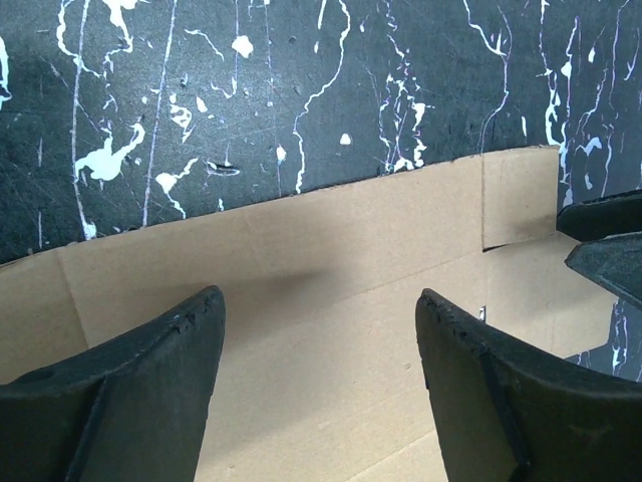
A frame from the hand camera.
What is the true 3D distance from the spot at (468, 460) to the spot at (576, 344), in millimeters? 226 mm
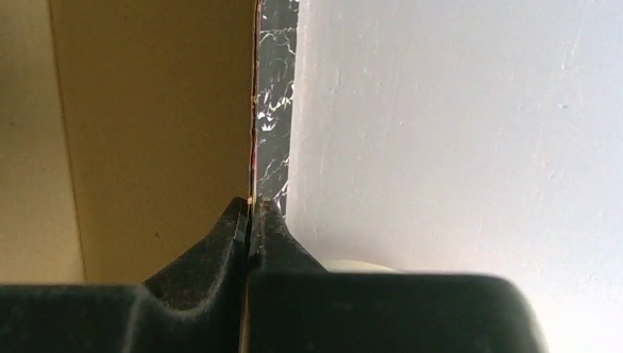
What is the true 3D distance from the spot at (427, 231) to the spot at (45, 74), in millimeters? 488 mm
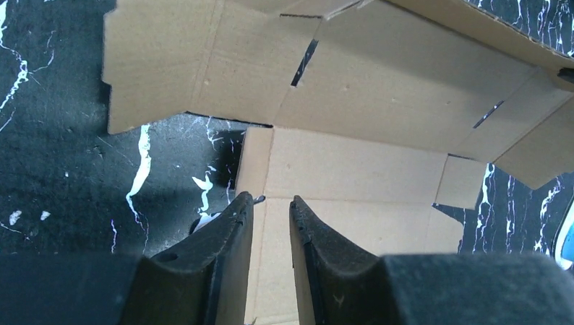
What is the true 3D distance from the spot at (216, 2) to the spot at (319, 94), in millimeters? 86 mm
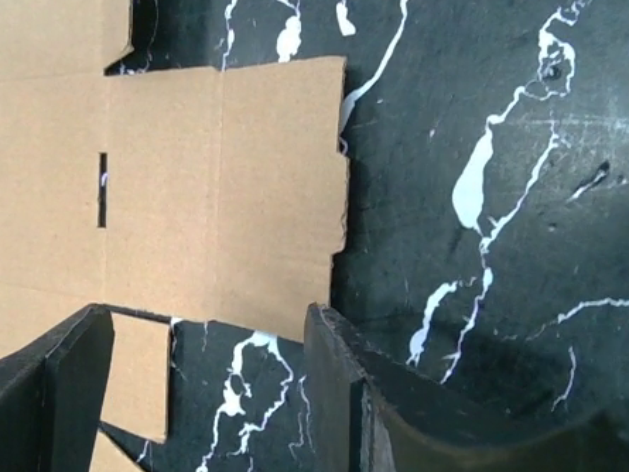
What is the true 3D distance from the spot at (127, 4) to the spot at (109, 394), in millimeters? 150 mm
